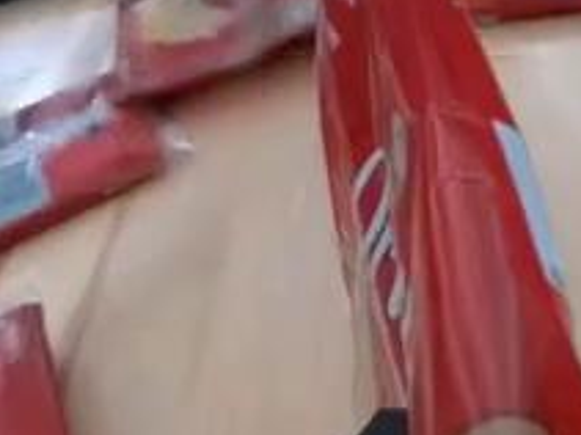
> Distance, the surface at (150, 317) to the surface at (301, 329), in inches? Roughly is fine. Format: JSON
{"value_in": 2}
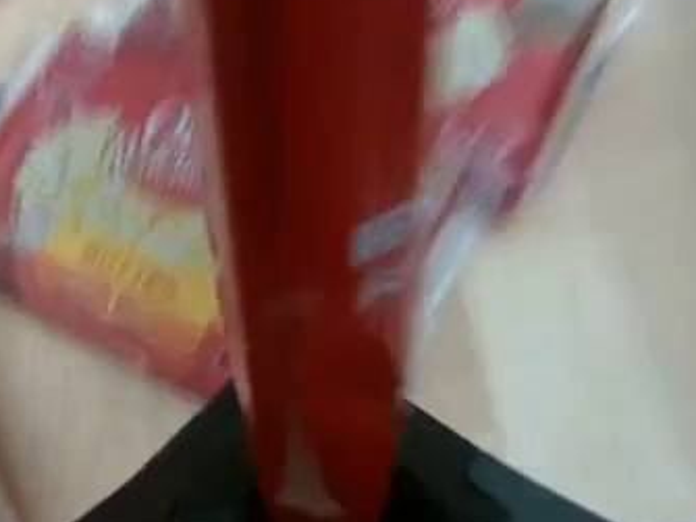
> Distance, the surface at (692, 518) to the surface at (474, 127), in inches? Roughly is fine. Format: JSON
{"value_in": 5}
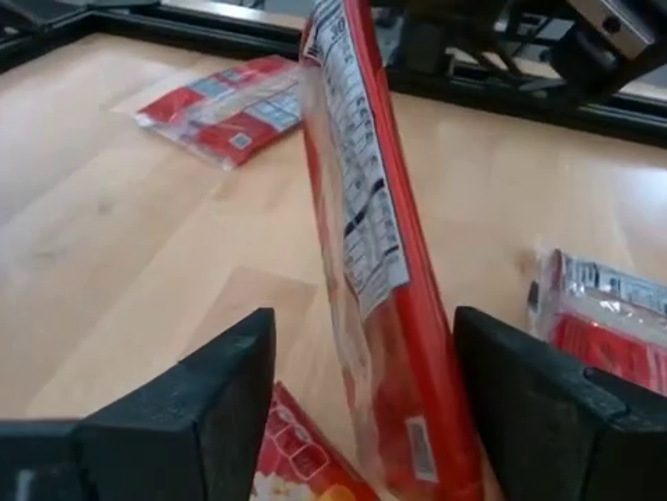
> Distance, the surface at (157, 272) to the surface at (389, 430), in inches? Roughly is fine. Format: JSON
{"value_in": 7}
